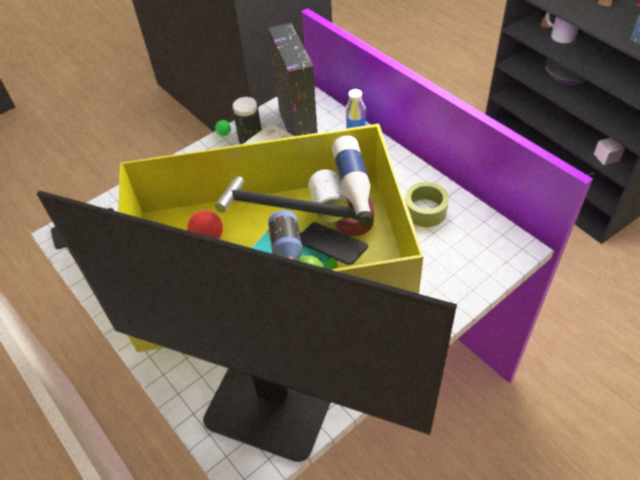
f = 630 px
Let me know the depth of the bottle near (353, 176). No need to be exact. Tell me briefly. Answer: In this image, the depth of the bottle near (353, 176) is roughly 4 ft.
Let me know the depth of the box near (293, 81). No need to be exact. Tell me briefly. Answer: In this image, the depth of the box near (293, 81) is roughly 5 ft.
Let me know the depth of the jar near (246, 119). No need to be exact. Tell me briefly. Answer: In this image, the depth of the jar near (246, 119) is roughly 5 ft.
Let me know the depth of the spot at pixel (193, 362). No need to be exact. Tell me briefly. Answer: In this image, the depth of the spot at pixel (193, 362) is roughly 4 ft.
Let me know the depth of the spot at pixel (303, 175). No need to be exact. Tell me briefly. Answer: In this image, the depth of the spot at pixel (303, 175) is roughly 5 ft.
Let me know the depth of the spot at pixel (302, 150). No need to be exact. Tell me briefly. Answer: In this image, the depth of the spot at pixel (302, 150) is roughly 5 ft.
